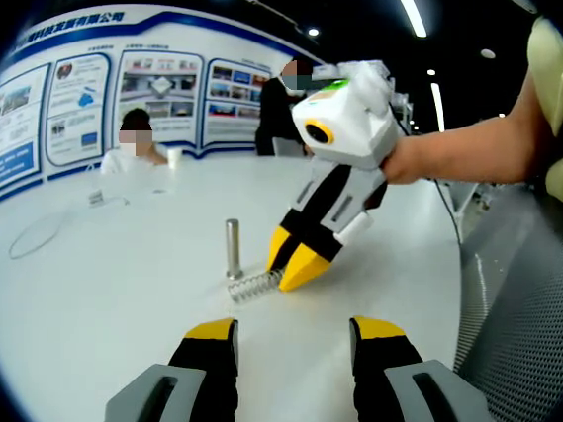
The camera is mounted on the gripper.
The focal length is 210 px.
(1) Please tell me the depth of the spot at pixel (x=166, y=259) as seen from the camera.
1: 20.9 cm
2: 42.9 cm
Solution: 1
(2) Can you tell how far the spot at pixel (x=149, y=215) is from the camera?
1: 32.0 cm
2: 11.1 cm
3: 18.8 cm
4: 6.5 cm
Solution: 1
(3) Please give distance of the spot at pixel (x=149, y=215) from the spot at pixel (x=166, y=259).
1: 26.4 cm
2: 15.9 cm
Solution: 2
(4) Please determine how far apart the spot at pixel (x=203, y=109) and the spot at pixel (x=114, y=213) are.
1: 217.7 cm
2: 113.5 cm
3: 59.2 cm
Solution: 1
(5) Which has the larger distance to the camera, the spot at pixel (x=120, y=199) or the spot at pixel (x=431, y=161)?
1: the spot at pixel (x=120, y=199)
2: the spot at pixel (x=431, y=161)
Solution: 1
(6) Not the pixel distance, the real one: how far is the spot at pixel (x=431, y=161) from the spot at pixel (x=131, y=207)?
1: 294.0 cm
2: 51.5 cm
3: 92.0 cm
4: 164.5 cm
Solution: 2
